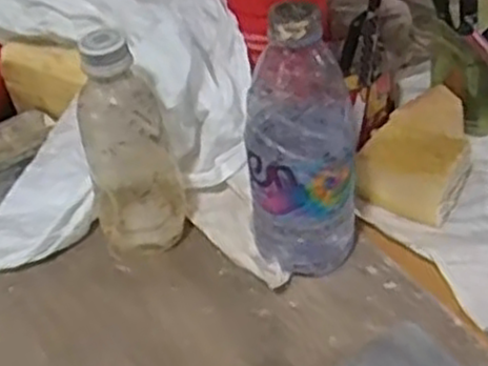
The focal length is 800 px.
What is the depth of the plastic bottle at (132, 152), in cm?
55.1
